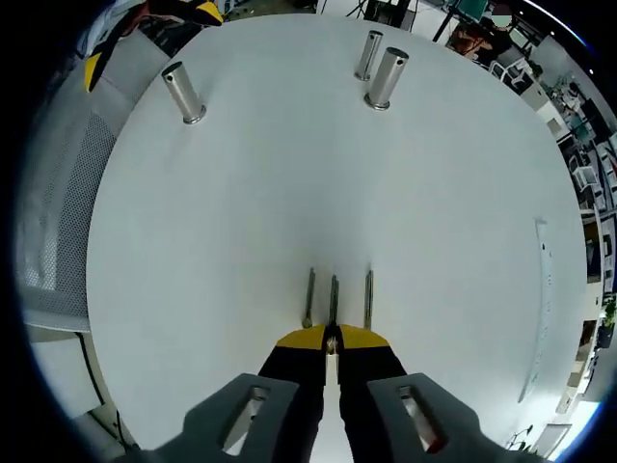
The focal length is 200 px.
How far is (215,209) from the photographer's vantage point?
0.130 m

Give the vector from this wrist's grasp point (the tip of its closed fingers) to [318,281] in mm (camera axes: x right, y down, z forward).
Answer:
(-6, -34, 2)

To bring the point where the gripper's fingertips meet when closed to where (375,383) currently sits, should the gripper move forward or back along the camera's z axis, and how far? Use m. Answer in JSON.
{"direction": "back", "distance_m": 0.070}

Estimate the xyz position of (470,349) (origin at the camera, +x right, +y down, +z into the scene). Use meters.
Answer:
(0.135, 0.102, 0.126)

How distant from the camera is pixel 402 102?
0.561ft

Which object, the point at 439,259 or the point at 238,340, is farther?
the point at 439,259

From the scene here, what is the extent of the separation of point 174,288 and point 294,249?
0.094 meters

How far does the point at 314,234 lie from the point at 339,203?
2.8 cm

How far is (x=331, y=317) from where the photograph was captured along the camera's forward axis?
12.3cm

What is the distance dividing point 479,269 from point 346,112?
0.185 meters

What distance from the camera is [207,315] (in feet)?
0.376

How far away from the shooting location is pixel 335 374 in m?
0.115

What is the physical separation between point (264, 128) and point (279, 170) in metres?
0.044

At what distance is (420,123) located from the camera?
16.7 centimetres

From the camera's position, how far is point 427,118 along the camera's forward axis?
0.560ft

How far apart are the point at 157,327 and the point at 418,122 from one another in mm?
296

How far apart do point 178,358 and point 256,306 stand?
82 mm

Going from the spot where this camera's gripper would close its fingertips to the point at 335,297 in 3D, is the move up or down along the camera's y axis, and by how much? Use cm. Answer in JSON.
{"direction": "up", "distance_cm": 2.3}

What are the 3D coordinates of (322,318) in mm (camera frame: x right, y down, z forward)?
(1, 52, 122)

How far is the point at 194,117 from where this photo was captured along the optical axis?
0.141 m

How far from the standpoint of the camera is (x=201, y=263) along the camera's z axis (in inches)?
4.77

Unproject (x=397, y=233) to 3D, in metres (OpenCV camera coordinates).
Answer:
(0.054, -0.002, 0.139)

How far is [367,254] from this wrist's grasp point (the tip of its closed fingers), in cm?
5.7

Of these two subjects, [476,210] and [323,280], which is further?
[476,210]
